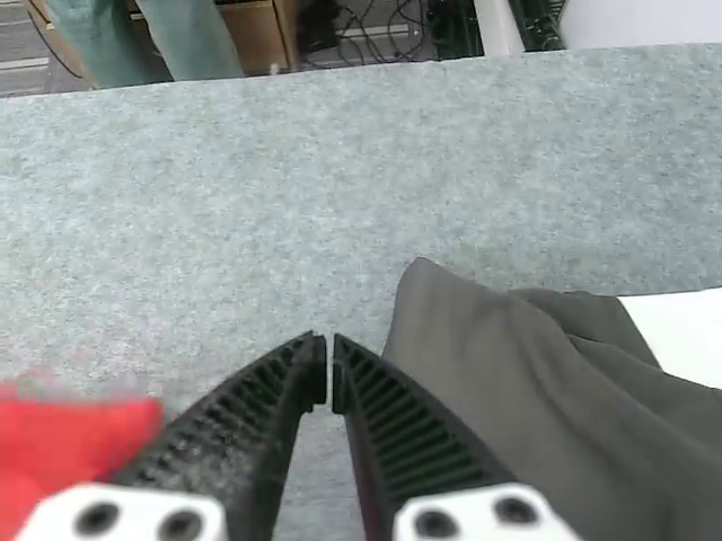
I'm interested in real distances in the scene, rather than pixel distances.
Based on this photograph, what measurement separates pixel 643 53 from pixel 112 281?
398mm

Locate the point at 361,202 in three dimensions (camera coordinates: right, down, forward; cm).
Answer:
(0.4, -4.3, 34.6)

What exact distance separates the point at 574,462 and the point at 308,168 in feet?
0.791

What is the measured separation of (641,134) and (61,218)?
1.315 feet

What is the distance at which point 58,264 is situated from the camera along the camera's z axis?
0.352 meters

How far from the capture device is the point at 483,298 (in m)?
0.286

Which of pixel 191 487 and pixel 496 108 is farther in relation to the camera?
pixel 496 108

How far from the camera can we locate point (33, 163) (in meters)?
0.378

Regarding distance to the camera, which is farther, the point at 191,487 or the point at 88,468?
the point at 88,468

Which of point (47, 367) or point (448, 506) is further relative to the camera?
point (47, 367)

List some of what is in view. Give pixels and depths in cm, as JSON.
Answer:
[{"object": "red shirt", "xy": [58, 440], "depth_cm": 30.6}, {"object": "olive shirt", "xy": [508, 383], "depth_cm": 27.4}]

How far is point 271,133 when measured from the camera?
36.8cm

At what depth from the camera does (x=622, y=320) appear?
11.73 inches

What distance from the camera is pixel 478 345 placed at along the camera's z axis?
280mm

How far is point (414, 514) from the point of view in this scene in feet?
0.248

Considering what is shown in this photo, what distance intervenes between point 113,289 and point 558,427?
286mm

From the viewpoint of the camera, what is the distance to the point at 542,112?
35.4 centimetres

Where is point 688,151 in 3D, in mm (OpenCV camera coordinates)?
(217, -75, 336)
